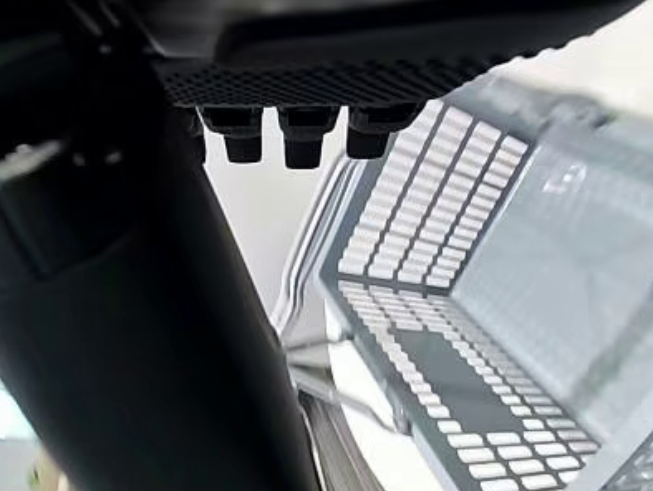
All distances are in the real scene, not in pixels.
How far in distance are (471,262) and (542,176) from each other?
12.0 cm

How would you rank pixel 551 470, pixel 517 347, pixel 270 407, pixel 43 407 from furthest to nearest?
1. pixel 517 347
2. pixel 551 470
3. pixel 270 407
4. pixel 43 407

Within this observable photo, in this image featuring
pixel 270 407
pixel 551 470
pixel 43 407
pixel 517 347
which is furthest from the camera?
pixel 517 347

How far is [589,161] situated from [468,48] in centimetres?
52.2

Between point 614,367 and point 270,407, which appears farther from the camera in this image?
point 614,367

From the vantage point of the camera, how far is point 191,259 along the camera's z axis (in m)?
0.059

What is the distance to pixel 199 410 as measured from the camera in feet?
0.208

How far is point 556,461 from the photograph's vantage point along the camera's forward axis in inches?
16.89

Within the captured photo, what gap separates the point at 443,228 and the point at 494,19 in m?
0.547

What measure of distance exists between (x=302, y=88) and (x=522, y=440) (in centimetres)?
44.4

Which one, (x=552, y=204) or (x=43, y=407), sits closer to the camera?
(x=43, y=407)

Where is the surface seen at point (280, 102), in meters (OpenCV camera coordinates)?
(-0.008, -0.026, 0.090)

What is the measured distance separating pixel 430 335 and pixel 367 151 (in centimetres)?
43.6

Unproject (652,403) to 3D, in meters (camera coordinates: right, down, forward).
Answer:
(0.173, 0.086, 0.290)

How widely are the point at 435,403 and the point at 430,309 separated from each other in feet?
0.529

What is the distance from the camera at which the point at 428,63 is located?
0.247 feet

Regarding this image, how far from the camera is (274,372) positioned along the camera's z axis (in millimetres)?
77

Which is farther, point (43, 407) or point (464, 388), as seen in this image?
point (464, 388)

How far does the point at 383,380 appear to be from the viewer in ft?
1.480

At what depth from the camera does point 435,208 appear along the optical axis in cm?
58.6

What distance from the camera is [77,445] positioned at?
2.26 inches

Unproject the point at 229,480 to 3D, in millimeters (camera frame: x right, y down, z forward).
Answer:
(-14, 33, 68)

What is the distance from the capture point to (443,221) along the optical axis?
0.596 m
